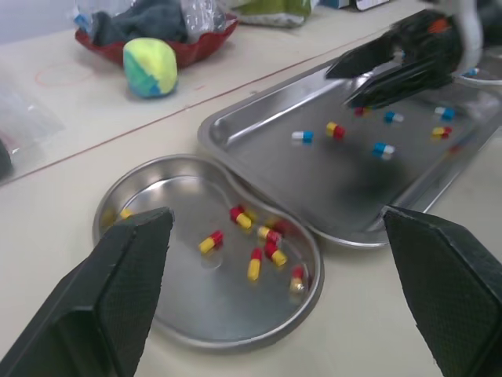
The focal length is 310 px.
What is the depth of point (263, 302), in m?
0.192
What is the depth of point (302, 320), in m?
0.168
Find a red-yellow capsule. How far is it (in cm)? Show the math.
Pixel: (255, 263)
Edges: (252, 280), (257, 248)
Size in pixels = √((257 - 252)² + (280 - 248)²) = 32 px
True size ≈ 2.3 cm
Depth = focal length · true size / size in pixels = 310 · 2.3 / 32 = 22.3 cm
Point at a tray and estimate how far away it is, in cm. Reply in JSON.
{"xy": [212, 309], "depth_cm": 19.2}
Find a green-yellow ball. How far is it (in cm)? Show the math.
Pixel: (150, 68)
Edges: (150, 38), (150, 96)
Size in pixels = 96 - 38 = 58 px
True size ≈ 6.5 cm
Depth = focal length · true size / size in pixels = 310 · 6.5 / 58 = 34.7 cm
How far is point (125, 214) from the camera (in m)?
0.244
